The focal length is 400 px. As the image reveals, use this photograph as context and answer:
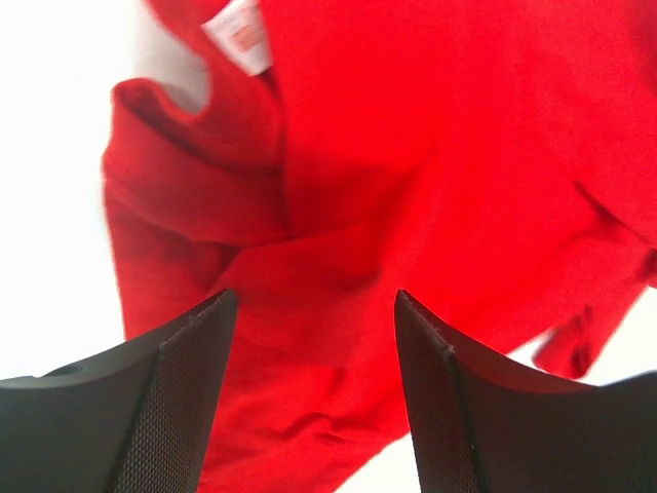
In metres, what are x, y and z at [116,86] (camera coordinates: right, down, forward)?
(-0.066, -0.051, 0.125)

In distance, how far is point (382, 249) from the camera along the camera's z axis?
0.576ft

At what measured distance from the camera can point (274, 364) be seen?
185mm

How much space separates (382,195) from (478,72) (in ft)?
0.225

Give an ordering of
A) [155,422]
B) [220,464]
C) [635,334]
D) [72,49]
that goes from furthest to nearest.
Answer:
[635,334], [220,464], [72,49], [155,422]

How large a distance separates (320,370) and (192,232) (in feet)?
0.306

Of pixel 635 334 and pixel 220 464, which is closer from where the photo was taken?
pixel 220 464

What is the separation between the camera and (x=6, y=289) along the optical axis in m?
0.141

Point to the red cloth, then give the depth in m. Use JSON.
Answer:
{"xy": [411, 154], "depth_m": 0.170}

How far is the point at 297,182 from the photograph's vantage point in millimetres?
158

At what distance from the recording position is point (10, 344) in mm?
148

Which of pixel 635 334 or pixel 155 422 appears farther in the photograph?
pixel 635 334

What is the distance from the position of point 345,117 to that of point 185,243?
0.078m

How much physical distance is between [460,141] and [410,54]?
0.153 feet

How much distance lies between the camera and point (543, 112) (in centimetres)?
20.3

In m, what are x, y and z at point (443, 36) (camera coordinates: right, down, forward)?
(0.046, -0.085, 0.159)

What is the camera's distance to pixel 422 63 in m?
0.158

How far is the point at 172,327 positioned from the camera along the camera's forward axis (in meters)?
0.104
